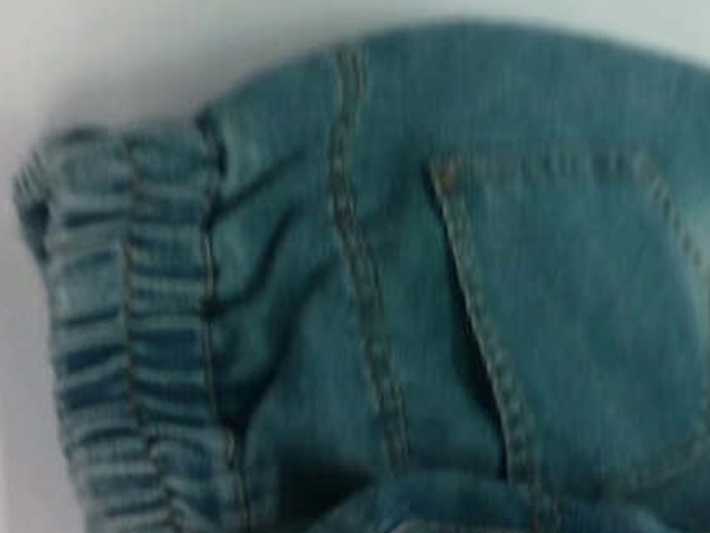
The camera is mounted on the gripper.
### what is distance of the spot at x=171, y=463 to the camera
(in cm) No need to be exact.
Around 23 centimetres

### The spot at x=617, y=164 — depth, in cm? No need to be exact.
Around 36 centimetres

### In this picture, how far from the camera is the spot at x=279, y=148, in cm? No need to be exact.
Around 27 centimetres

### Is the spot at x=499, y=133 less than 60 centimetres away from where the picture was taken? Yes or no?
Yes

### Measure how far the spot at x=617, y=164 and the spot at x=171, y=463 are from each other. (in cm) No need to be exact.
Around 21 centimetres

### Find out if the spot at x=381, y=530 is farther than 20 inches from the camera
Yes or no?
No

